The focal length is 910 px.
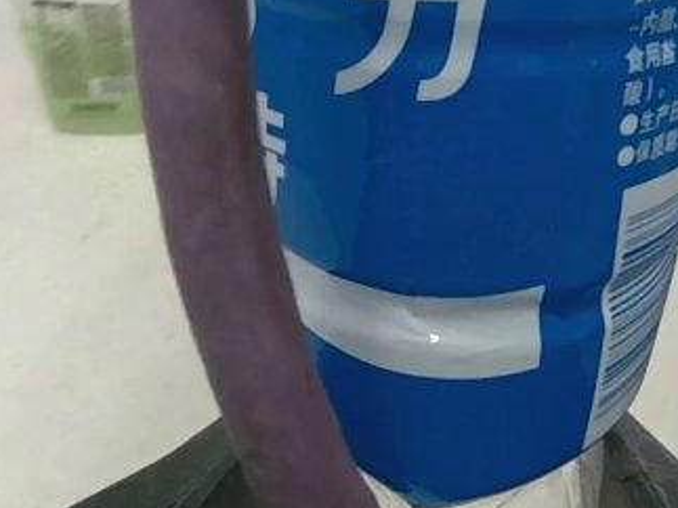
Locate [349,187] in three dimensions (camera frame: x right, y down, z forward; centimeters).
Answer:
(0.1, -0.6, 8.2)

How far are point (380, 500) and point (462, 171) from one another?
4.5 centimetres

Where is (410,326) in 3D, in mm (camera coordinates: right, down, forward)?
(7, 7, 88)

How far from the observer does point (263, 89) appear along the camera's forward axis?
0.083 metres

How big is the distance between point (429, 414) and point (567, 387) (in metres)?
0.015

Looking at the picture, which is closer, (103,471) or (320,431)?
(320,431)

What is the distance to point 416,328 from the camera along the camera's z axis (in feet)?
0.287

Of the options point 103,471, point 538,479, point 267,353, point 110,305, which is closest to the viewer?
point 267,353

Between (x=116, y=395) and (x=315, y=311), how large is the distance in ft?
1.378

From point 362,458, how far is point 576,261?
0.111 feet

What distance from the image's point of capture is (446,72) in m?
0.074

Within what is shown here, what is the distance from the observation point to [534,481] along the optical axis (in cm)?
10.8

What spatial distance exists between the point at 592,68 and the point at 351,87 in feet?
0.066

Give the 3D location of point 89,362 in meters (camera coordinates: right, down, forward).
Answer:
(-0.131, 0.058, 0.505)

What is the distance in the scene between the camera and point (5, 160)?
0.606 meters

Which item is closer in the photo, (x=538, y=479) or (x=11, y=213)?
(x=538, y=479)

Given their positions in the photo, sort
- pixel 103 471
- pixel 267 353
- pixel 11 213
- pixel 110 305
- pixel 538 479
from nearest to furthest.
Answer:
pixel 267 353 → pixel 538 479 → pixel 103 471 → pixel 110 305 → pixel 11 213

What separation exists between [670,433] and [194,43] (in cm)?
48.2

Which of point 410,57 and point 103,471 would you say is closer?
point 410,57

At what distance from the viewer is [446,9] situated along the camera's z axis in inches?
2.84

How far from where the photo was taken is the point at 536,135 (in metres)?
0.077

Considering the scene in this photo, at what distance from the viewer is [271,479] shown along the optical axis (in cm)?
7.4

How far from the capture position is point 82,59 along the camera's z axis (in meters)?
0.584
